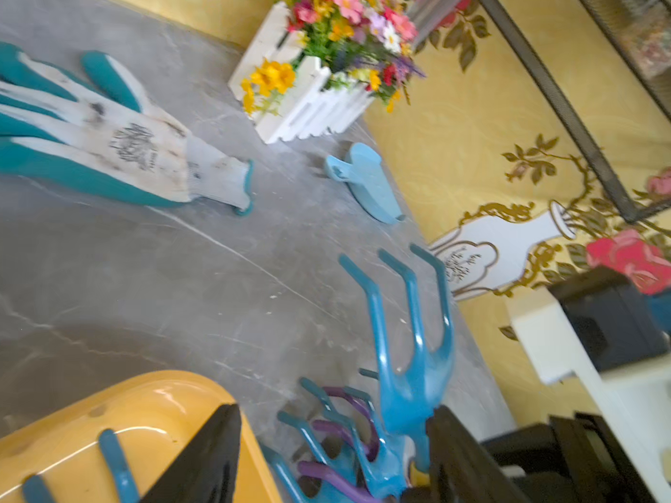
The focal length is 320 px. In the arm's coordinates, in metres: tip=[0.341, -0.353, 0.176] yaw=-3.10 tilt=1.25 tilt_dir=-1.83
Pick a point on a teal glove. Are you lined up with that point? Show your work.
Teal glove: pixel (48, 126)
Going straight down, the gripper lands at: (145, 468)
Gap right in the image ≈ -0.133 m
Gap up in the image ≈ 0.182 m
Image right, in the arm's axes = (cos(yaw), sin(yaw)) = (cos(-3.10), sin(-3.10)) = (-0.999, -0.042)
Image up, in the arm's axes = (-sin(yaw), cos(yaw)) = (0.042, -0.999)
Move = gap right * image right + gap up * image up = -0.133 * (-0.999, -0.042) + 0.182 * (0.042, -0.999) = (0.141, -0.176) m
New position = tip + move = (0.341, -0.353) + (0.141, -0.176) = (0.482, -0.529) m
Distance to move = sqrt(0.141^2 + (-0.176)^2) = 0.226 m
Lined up (within 0.02 m)? 0.226 >= 0.02, so no
